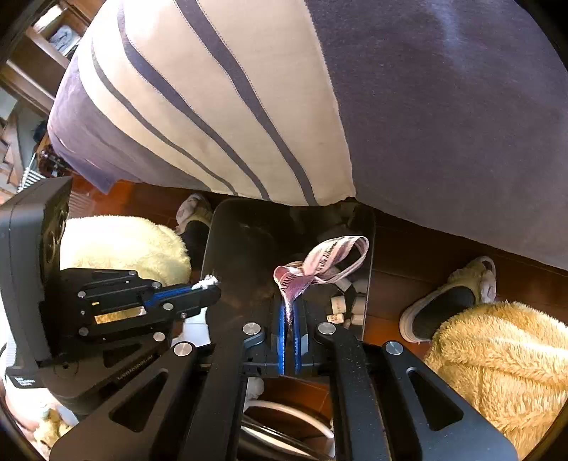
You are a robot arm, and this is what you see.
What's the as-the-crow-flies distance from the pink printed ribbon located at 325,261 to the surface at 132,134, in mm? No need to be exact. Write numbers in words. two hundred twelve millimetres
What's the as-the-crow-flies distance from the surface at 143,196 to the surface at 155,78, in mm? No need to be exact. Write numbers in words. seven hundred twenty-three millimetres
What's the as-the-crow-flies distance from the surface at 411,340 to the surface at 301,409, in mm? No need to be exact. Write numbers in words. two hundred seventy-two millimetres
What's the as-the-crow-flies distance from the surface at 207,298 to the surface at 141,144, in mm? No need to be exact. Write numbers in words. one hundred seventy-three millimetres
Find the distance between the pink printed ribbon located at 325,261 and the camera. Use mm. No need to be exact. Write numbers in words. one hundred twenty-four millimetres
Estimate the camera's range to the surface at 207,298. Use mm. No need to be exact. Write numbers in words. one hundred fifty-five millimetres
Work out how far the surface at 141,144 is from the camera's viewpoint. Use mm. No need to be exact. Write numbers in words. one hundred eighty-three millimetres
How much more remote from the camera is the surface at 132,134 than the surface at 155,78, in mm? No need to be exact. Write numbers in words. seventy-four millimetres
